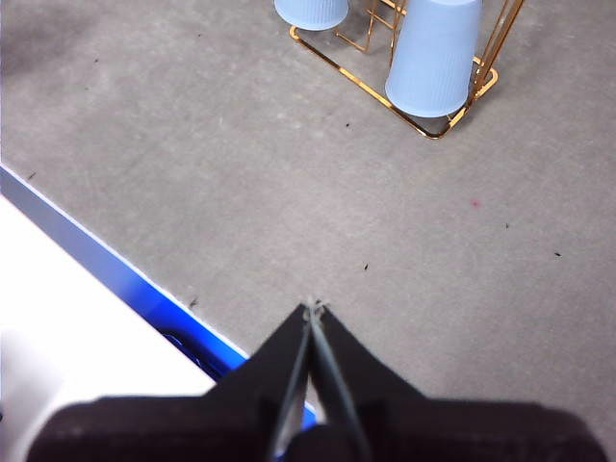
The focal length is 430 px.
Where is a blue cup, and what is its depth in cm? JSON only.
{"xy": [426, 86], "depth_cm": 40.5}
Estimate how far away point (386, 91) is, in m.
0.454
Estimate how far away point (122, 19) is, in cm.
52.7
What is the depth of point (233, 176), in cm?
44.6
